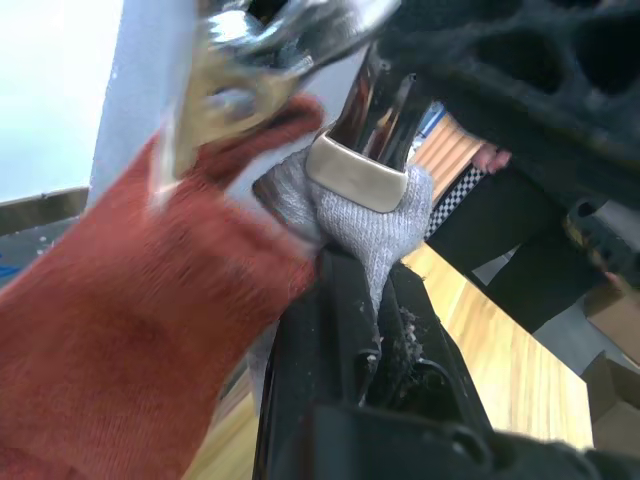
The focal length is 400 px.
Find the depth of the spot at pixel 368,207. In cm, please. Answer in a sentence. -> Measured from the camera, the spot at pixel 368,207 is 7.7 cm away.
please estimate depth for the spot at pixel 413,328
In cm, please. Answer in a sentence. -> The spot at pixel 413,328 has a depth from the camera of 6.6 cm.
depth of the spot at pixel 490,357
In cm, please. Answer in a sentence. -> In camera coordinates, the spot at pixel 490,357 has a depth of 46.7 cm.
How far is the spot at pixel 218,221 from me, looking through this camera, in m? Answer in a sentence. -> The camera sees the spot at pixel 218,221 at a depth of 0.075 m.
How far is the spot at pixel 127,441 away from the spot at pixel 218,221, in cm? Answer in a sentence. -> In the real scene, the spot at pixel 127,441 and the spot at pixel 218,221 are separated by 5.1 cm, point to point.
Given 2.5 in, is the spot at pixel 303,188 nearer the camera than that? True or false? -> False.
